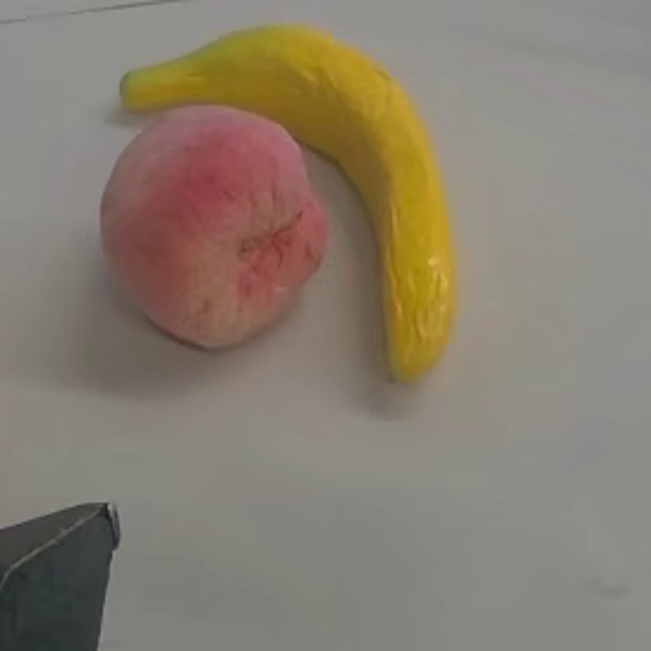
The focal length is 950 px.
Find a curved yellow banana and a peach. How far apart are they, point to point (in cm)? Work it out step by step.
Curved yellow banana: at (288, 75), depth ≈ 28.5 cm
Peach: at (214, 221), depth ≈ 21.8 cm
Gap across the image ≈ 6.3 cm
Depth gap = 28.5 − 21.8 = 6.7 cm
Distance = √(gap across the image² + depth gap²) = √(6.3² + 6.7²) = 9.2 cm
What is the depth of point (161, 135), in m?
0.223
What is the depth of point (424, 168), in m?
0.260
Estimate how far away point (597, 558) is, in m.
0.211
